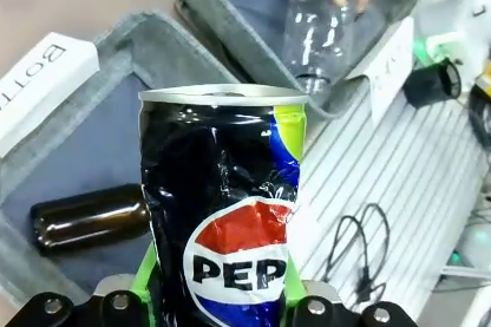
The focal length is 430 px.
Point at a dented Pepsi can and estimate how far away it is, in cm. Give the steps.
Position in the image: (221, 144)
Edges: (149, 210), (287, 220)
Apparent span = √((287 − 149)² + (220 − 210)²) = 138 px
Actual span ≈ 3.8 cm
Depth = focal length × actual span / apparent span = 430 × 3.8 / 138 = 11.8 cm
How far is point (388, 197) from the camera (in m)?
0.749
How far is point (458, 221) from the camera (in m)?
0.813
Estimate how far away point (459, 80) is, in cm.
72.2
